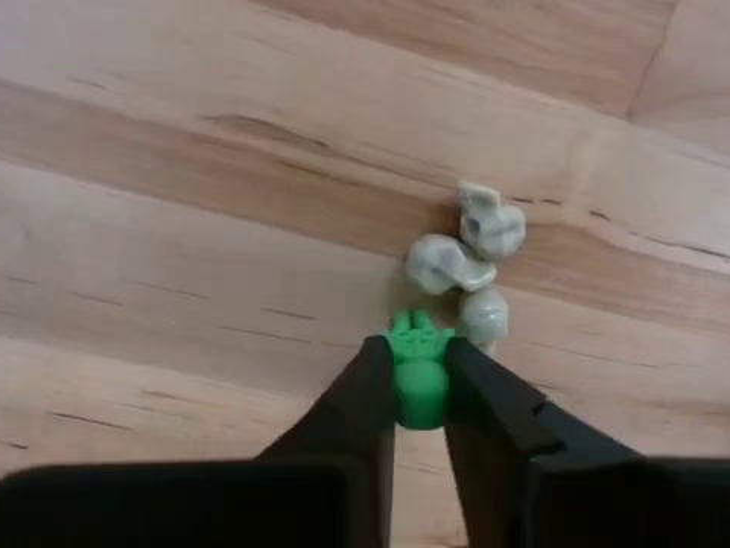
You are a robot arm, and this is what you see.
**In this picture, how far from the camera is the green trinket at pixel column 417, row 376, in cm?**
9.4 cm

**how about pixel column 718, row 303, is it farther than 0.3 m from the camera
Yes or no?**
No

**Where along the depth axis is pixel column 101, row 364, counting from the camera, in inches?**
4.9 in

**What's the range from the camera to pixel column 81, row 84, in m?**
0.101 m

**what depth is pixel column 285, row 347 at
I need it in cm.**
12.4 cm

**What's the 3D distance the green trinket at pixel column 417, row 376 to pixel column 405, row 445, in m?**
0.051 m

